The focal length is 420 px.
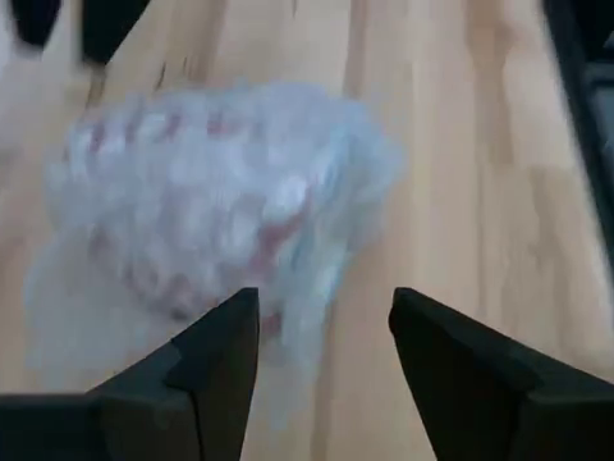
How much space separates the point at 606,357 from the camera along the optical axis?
0.196 metres

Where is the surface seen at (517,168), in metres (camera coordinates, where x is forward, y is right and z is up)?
(0.254, 0.127, 0.037)

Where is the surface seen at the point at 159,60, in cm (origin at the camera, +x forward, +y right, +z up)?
(28.5, -10.3, 11.8)

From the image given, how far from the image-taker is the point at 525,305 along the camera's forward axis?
0.208m

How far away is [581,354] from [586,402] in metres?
0.181

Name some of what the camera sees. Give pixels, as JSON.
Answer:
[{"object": "wrap", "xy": [289, 301]}]

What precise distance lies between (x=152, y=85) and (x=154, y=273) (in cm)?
16.5

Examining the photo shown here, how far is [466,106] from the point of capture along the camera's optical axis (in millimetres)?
279

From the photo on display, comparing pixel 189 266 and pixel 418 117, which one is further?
pixel 418 117

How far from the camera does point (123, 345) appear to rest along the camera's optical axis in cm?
18.4

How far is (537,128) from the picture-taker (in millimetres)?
272

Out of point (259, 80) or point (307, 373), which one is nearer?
point (307, 373)

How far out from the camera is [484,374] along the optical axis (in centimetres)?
6.6

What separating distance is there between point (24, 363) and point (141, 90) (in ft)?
0.583

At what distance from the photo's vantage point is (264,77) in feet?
0.924

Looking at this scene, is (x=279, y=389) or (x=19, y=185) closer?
(x=279, y=389)

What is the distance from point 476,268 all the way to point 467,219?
30mm

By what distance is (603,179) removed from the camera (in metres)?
0.253
